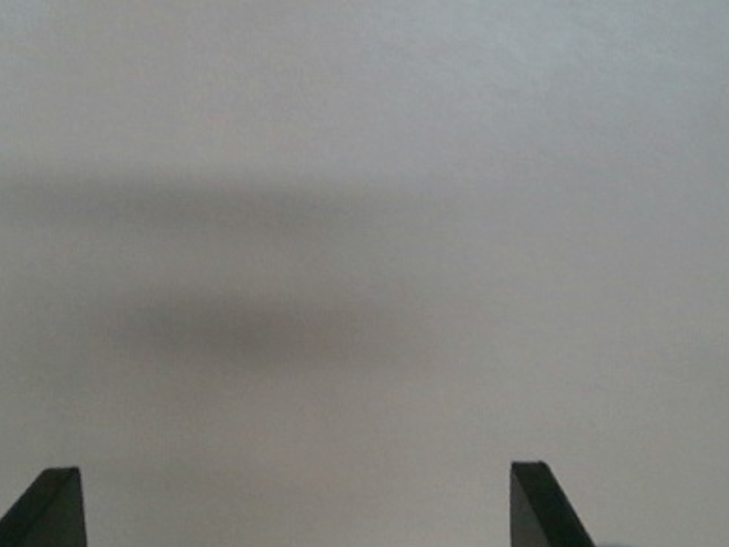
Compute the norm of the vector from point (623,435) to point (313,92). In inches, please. 11.3 in or so.
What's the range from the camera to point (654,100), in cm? About 41.7 cm from the camera.
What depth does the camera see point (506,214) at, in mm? It's about 437 mm away.
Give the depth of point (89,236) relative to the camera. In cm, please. Around 45.3 cm.
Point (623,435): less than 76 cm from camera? yes
